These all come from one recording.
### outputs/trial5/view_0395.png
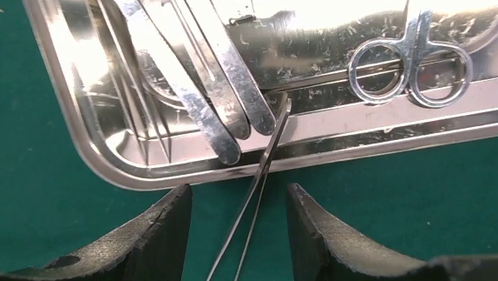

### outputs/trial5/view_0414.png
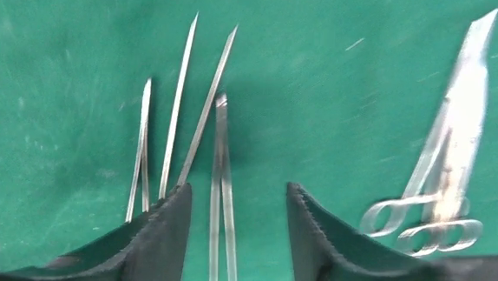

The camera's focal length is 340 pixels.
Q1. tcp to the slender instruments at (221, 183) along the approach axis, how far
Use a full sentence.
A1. The fingertips would draw even with the slender instruments at (221, 183) after a forward move of 0.9 in.

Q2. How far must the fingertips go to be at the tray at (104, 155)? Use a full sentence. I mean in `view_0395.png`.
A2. The tray at (104, 155) lies roughly 2.9 in from the fingertips.

